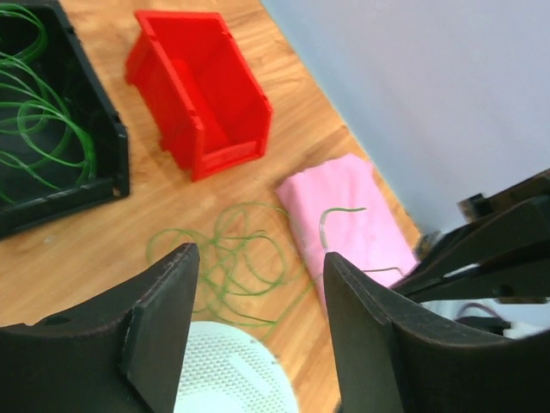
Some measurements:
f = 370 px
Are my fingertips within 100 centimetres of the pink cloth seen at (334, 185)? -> yep
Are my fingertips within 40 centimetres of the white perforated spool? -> yep
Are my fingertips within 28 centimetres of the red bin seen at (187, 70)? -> nope
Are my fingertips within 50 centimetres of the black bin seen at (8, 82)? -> yep
